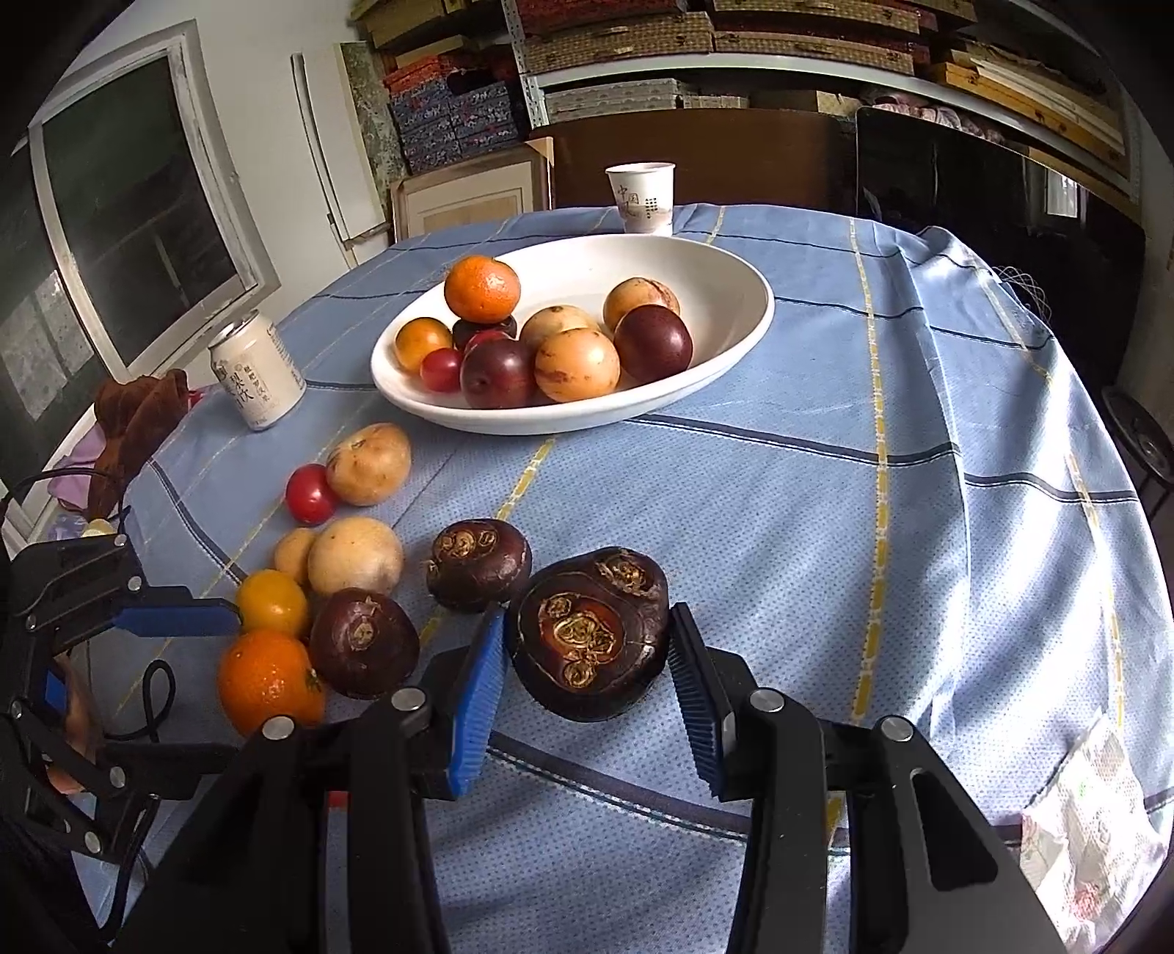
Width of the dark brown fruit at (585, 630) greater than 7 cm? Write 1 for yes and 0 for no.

0

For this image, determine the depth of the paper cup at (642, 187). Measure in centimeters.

Close to 37.7 cm.

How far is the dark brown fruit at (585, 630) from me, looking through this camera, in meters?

Somewhere near 0.107 m.

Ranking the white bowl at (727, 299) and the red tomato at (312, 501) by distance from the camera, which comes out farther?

The white bowl lies farther out.

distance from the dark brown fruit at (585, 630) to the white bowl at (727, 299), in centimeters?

Approximately 25.1 cm.

